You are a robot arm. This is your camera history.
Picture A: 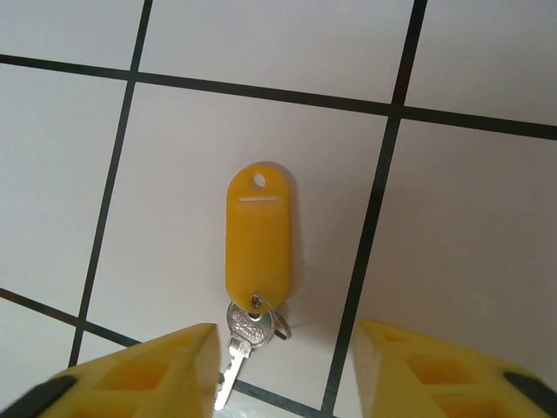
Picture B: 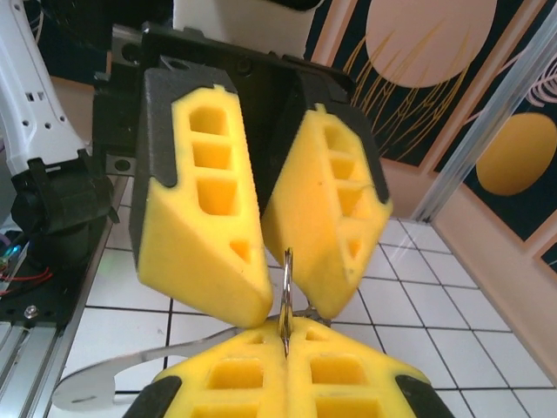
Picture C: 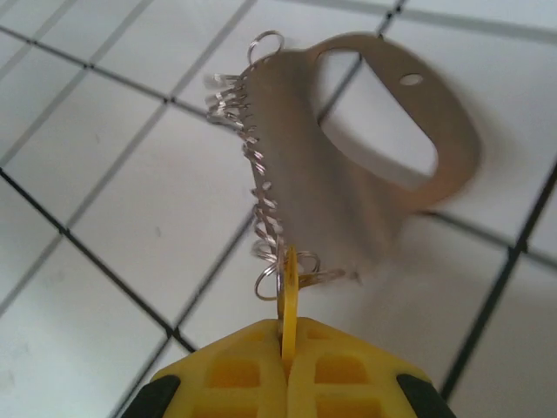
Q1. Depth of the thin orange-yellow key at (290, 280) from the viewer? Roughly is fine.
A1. Approx. 8 centimeters

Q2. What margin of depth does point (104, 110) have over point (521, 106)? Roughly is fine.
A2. Approx. 9 centimeters

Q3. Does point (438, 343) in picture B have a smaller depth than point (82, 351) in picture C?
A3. No

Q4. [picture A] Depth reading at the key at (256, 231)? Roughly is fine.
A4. Approx. 12 centimeters

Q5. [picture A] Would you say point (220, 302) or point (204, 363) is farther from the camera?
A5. Point (220, 302)

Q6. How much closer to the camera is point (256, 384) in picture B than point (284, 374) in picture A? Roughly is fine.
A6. 4 centimeters

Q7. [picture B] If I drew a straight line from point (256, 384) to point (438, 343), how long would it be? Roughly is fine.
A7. Approx. 56 centimeters

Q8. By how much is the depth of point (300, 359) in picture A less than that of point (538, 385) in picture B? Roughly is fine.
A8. 42 centimeters

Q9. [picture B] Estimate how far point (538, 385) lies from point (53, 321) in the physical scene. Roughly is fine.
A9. Approx. 69 centimeters

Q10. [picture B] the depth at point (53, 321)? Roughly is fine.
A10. Approx. 37 centimeters

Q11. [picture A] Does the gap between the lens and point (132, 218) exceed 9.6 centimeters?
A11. Yes

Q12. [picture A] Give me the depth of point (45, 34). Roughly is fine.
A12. Approx. 15 centimeters

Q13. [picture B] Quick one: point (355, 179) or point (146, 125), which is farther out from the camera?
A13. Point (355, 179)

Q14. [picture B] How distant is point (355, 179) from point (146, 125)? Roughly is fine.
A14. Approx. 6 centimeters

